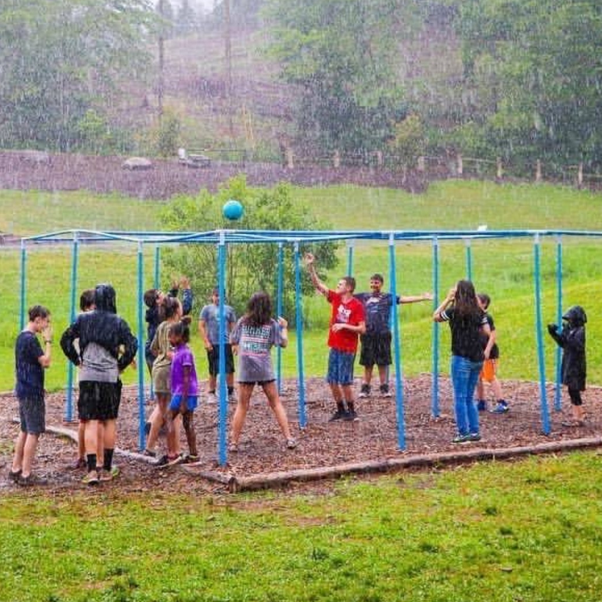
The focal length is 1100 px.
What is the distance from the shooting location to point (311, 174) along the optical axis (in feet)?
175

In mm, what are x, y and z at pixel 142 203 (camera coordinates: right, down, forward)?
(-6650, -4097, 46200)

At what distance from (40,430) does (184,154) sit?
43780 millimetres

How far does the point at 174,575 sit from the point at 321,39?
182 ft

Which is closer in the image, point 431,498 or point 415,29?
point 431,498

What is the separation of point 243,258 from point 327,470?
14272 millimetres

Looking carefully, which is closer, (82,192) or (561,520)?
(561,520)

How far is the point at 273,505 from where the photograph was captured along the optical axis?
30.0 ft

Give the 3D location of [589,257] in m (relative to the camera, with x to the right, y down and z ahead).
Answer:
(9.04, -1.37, 34.59)

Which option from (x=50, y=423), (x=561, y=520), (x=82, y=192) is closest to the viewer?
(x=561, y=520)

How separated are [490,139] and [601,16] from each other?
829cm

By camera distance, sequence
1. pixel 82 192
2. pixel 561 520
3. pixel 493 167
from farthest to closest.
1. pixel 493 167
2. pixel 82 192
3. pixel 561 520

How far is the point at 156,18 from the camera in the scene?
6560 cm

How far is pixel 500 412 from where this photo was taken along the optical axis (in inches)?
552

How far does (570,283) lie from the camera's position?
30.4m

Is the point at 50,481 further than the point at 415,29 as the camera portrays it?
No

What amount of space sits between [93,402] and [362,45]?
57189mm

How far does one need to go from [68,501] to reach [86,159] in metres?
43.9

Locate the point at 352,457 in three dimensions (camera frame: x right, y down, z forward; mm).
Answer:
(508, 1547, 10903)

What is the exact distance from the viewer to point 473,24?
64.1 meters

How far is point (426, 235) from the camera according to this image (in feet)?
41.9

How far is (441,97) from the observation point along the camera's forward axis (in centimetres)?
6633

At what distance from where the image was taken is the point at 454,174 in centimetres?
5582
